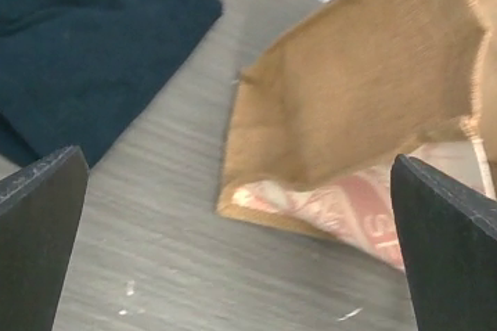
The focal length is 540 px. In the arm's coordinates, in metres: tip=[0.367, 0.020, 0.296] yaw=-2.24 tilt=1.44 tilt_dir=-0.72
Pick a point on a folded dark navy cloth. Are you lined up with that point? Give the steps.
Folded dark navy cloth: pixel (25, 15)
Going straight down, the gripper lands at: (94, 320)
Gap right in the picture ≈ -0.090 m
Gap up in the picture ≈ 0.211 m
Picture right, in the arm's axes = (cos(yaw), sin(yaw)) = (cos(-2.24), sin(-2.24)) = (-0.620, -0.784)
Picture up, in the arm's axes = (-sin(yaw), cos(yaw)) = (0.784, -0.620)
Move = gap right × picture right + gap up × picture up = -0.090 × (-0.620, -0.784) + 0.211 × (0.784, -0.620) = (0.221, -0.060) m
Target = tip + move = (0.367, 0.020) + (0.221, -0.060) = (0.588, -0.040) m
Distance to move = √(0.221² + (-0.060)²) = 0.229 m
Lined up (within 0.02 m)? 0.229 ≥ 0.02, so no
